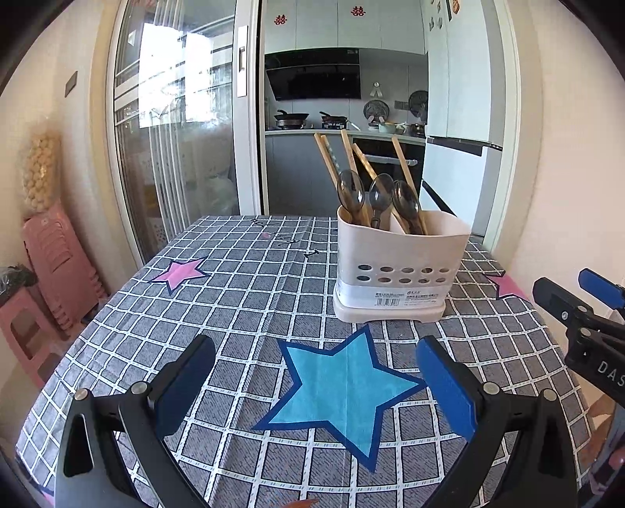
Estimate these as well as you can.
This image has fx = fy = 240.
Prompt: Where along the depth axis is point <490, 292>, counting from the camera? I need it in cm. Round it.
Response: 34 centimeters

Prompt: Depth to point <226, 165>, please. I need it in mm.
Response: 645 millimeters

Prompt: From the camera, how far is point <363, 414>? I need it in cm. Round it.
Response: 19 centimeters

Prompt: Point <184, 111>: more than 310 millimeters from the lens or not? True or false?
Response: True

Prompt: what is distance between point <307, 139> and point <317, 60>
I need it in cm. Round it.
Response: 86 centimeters

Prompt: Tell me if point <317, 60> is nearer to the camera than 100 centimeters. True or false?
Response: False

